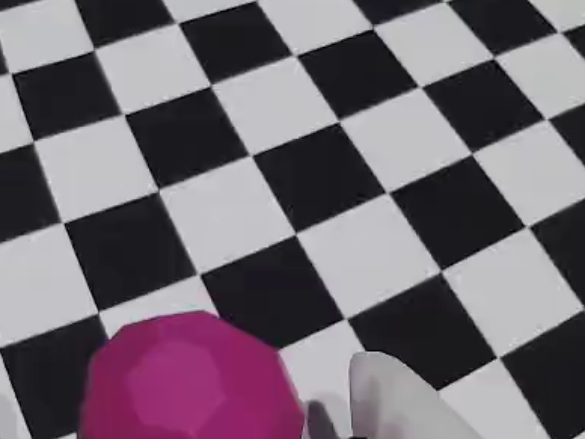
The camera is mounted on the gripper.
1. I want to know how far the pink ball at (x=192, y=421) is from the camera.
approximately 10.6 centimeters
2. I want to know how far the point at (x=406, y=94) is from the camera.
approximately 17.4 centimeters
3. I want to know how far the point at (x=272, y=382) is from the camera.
approximately 11.5 centimeters
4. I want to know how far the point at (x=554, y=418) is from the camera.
approximately 13.5 centimeters
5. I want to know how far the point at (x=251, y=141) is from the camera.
approximately 16.9 centimeters
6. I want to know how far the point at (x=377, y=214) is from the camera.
approximately 15.9 centimeters
